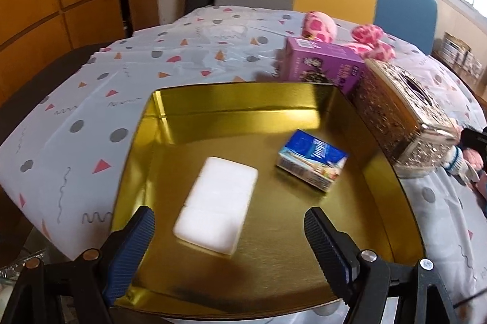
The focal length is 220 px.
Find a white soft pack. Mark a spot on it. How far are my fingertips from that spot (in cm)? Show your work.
Where the fingertips would meet: pixel (228, 205), depth ≈ 13.1 cm
White soft pack: pixel (218, 205), depth ≈ 20.5 cm
Ahead = object depth - fingertip depth = 20.5 - 13.1 = 7.4 cm
Right of the fingertips ≈ -1.0 cm
Down from the fingertips ≈ 1.9 cm
Total distance = √(ahead² + right² + down²) = √(7.4² + (-1.0)² + 1.9²) = 7.7 cm
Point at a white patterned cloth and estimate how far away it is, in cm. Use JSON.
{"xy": [85, 112], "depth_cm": 35.5}
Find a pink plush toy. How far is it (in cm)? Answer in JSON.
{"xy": [322, 26], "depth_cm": 34.8}
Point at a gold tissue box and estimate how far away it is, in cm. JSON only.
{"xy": [402, 115], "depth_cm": 21.1}
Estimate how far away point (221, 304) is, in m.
0.162
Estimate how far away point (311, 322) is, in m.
0.147
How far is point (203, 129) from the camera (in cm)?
31.3
